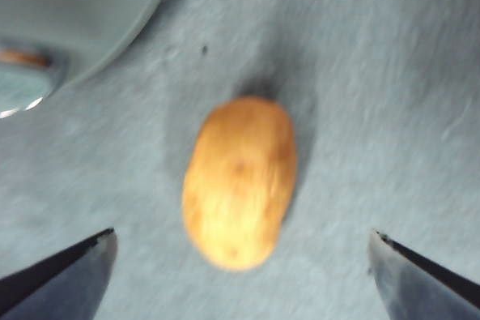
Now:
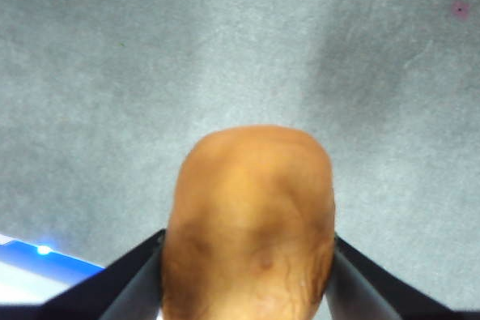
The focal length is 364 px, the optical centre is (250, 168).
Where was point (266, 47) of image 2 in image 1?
hidden
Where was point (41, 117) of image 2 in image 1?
hidden
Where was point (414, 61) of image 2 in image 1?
[453, 128]
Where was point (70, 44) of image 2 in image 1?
[82, 186]
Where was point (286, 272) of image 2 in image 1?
moved
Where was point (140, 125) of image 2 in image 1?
[162, 253]
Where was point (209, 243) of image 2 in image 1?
moved
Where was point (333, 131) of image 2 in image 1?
[374, 225]
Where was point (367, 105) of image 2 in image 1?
[409, 189]
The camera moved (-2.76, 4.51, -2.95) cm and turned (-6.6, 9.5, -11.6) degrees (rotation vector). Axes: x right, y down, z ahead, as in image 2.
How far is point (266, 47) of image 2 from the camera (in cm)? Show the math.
Same point in image 1: hidden, so can't triangulate
Estimated depth ≈ 25.2 cm
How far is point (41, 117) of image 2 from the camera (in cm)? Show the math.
Same point in image 1: hidden, so can't triangulate
Estimated depth ≈ 27.9 cm
